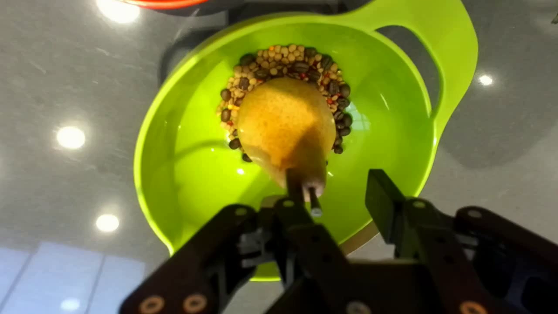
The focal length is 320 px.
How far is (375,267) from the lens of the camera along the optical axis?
3.71 inches

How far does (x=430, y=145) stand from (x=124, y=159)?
0.232 meters

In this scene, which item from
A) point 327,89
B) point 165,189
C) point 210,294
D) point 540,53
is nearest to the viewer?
point 210,294

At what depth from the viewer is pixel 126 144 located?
257 millimetres

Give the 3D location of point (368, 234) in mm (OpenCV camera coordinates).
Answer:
(69, 60, 249)

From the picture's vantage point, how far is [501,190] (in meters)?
0.382

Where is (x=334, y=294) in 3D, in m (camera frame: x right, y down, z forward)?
(0.012, 0.031, 0.073)

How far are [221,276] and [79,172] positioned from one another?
0.725 feet

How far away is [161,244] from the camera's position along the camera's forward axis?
31.6cm

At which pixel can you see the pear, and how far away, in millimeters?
(283,122), 195 millimeters

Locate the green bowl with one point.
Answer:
[187, 131]

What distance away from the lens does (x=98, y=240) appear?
300mm

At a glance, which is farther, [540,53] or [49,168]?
[540,53]

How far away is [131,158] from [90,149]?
0.031m

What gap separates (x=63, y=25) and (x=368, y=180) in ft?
0.707

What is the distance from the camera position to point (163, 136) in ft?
0.673

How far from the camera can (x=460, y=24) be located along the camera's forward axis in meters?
0.176

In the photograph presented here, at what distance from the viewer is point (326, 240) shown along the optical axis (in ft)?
0.316

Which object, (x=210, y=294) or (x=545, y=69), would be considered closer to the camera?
(x=210, y=294)
